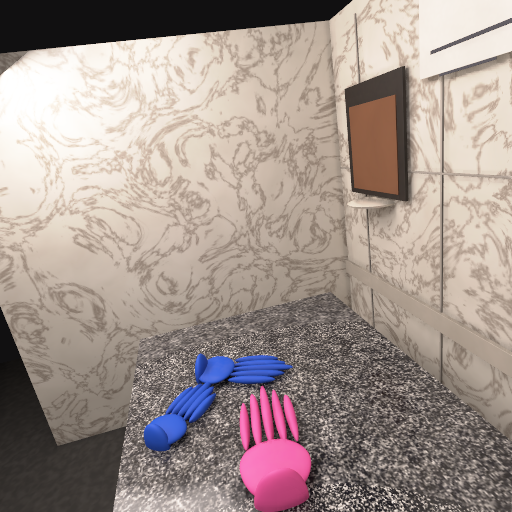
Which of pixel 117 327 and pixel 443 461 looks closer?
pixel 443 461

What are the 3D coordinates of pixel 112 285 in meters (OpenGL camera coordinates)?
(-0.932, -0.192, -2.295)

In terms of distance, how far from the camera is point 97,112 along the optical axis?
6.632 feet

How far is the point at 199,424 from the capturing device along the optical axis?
1.312 metres

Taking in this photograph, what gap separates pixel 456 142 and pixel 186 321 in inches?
75.04

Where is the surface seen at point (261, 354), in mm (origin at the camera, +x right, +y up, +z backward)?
(26, -469, -1684)

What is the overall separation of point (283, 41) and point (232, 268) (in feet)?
4.804

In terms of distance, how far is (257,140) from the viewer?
2.270 m

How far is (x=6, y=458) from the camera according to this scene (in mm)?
2461

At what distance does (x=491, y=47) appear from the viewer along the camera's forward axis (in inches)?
45.91

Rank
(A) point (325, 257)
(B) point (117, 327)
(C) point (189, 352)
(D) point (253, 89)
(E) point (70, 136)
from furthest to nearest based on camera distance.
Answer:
(A) point (325, 257), (B) point (117, 327), (D) point (253, 89), (E) point (70, 136), (C) point (189, 352)

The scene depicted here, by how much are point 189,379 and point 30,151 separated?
1.558 meters

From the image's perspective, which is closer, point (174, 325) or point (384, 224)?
point (384, 224)

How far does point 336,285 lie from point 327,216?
0.542 metres

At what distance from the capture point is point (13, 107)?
1.923 metres

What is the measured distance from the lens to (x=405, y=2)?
5.041 ft

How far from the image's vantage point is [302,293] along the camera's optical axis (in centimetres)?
263.6

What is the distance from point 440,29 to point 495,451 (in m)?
1.469

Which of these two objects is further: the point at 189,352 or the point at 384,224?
the point at 384,224

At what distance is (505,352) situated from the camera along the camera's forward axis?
4.556 ft

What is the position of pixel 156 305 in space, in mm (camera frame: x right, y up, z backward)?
(-676, -336, -2399)

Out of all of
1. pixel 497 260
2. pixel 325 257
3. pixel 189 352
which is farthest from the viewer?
pixel 325 257

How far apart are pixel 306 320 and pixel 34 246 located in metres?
1.672
